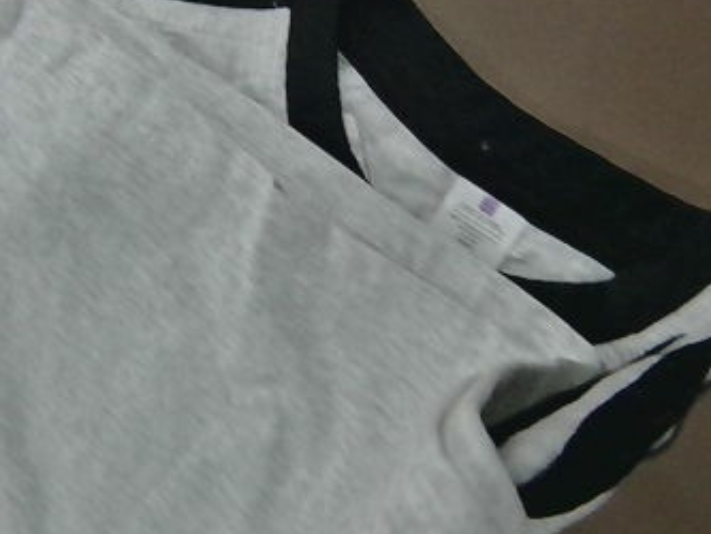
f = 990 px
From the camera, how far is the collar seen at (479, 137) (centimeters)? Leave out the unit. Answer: 31.6
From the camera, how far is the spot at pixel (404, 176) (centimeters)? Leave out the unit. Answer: 32.0
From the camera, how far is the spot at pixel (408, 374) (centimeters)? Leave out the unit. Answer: 32.1
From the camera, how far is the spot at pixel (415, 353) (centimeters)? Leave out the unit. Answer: 32.0
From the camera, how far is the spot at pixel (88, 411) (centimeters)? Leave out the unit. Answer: 34.6
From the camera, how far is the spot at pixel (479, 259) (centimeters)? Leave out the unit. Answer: 31.5
